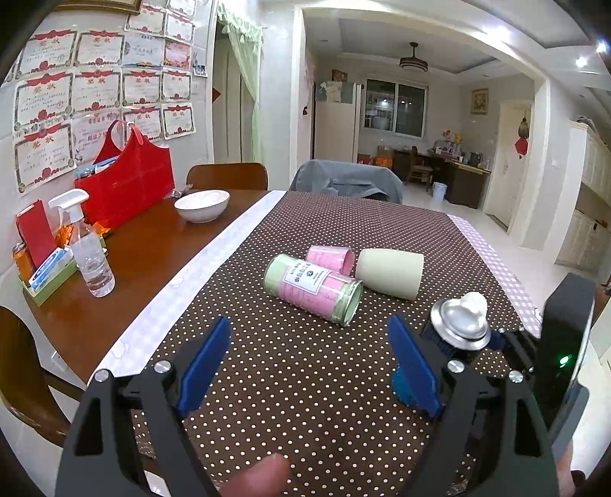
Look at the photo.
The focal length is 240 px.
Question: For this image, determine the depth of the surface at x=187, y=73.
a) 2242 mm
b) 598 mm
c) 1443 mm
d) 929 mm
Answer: d

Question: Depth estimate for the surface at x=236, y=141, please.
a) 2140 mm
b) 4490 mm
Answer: a

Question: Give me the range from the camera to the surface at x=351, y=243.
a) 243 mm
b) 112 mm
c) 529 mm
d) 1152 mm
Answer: c

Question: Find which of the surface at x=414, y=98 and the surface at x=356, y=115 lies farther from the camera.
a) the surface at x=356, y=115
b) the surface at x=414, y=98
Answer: b

